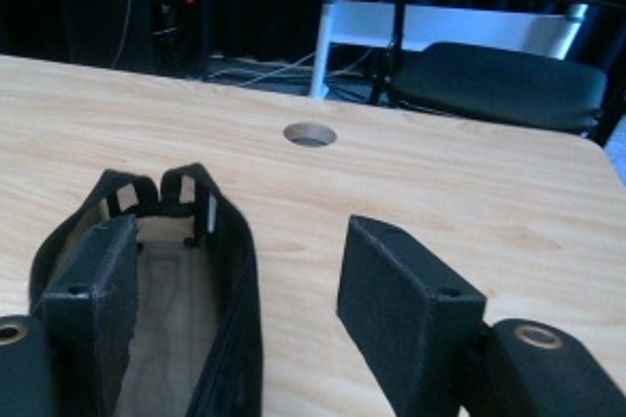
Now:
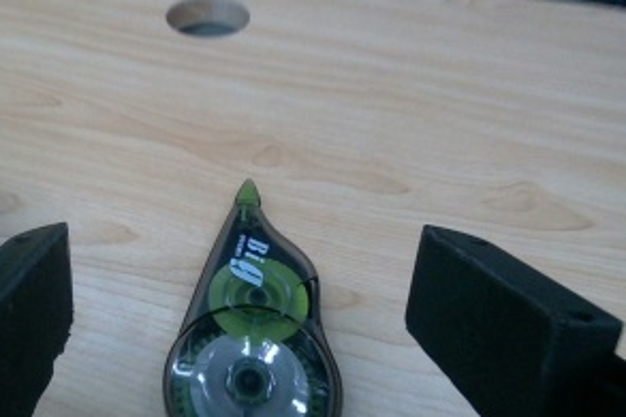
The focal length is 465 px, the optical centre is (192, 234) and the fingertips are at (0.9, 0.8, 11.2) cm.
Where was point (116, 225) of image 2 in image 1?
[292, 243]
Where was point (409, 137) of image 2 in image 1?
[449, 203]
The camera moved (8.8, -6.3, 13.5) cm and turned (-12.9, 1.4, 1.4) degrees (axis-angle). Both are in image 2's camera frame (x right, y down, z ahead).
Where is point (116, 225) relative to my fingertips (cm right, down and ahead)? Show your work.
In image 1: (292, 243)
Lens distortion: small
Corrected for the turn = (292, 243) rotated by (12.9, -1.4, -1.4) degrees = (281, 135)
Shift in x = 281 - 116 = 165 px
Pixels from centre = 281 - 192 = 89 px
Depth = (focal length * move right - pixels from centre * move ahead) / shift = (465 * 8.8 - 89 * 13.5) / 165 = (4092 - 1201.5) / 165 = 2890.5 / 165 = 17.5 cm
Right of the camera = (x - centre x) * depth / focal length = (116 - 192) * 17.5 / 465 = -2.9 cm
Down from the camera = (y - centre y) * depth / focal length = (225 - 234) * 17.5 / 465 = -0.3 cm
Offset = (right, down, depth) - fingertips = (-2.9, -0.3, 17.5) - (0.9, 0.8, 11.2) = (-3.8, -1.1, 6.3) cm
Between the fingers? no
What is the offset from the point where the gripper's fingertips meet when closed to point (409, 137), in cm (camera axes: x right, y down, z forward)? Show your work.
In image 1: (449, 203)
Lens distortion: small
Corrected for the turn = (449, 203) rotated by (12.9, -1.4, -1.4) degrees = (443, 89)
Shift in y = 89 - 137 = -48 px
Pixels from centre = 89 - 234 = -145 px
Depth = (focal length * move down - pixels from centre * move ahead) / shift = (465 * (-6.3) - (-145) * 13.5) / (-48) = (-2929.5 - (-1957.5)) / (-48) = -972 / (-48) = 20.2 cm
Right of the camera = (x - centre x) * depth / focal length = (409 - 192) * 20.2 / 465 = 9.4 cm
Down from the camera = (y - centre y) * depth / focal length = (137 - 234) * 20.2 / 465 = -4.2 cm
Offset = (right, down, depth) - fingertips = (9.4, -4.2, 20.2) - (0.9, 0.8, 11.2) = (8.5, -5.0, 9.0) cm
Between the fingers? no
